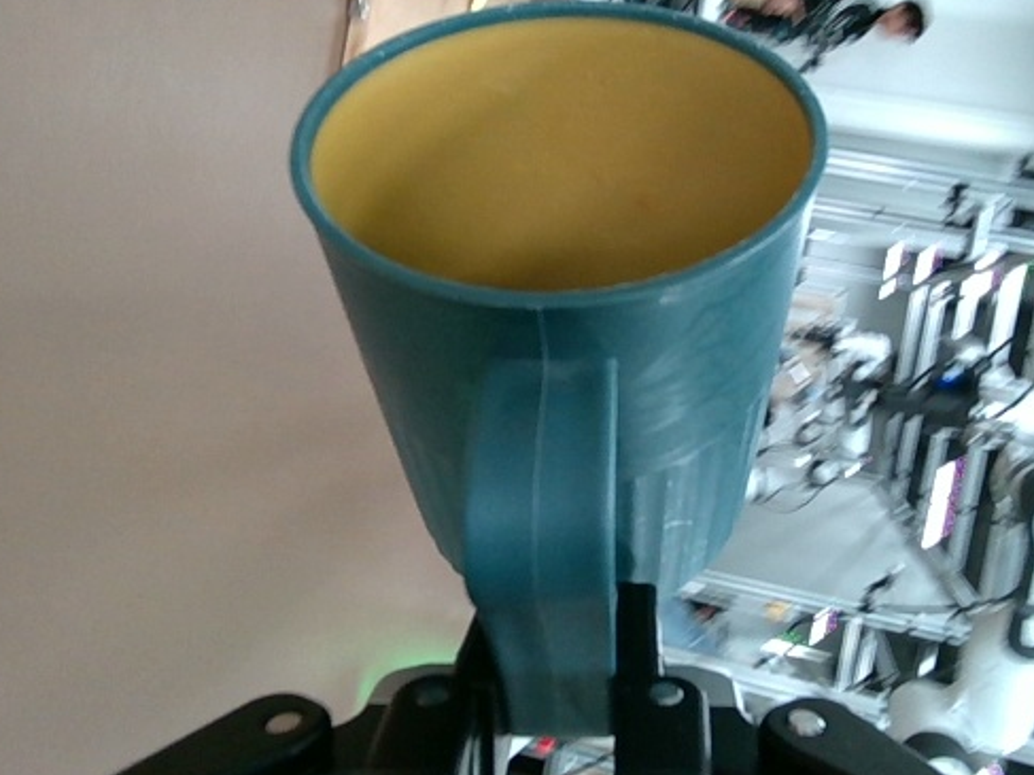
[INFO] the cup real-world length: 4.2 inches
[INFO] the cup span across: 2.6 inches
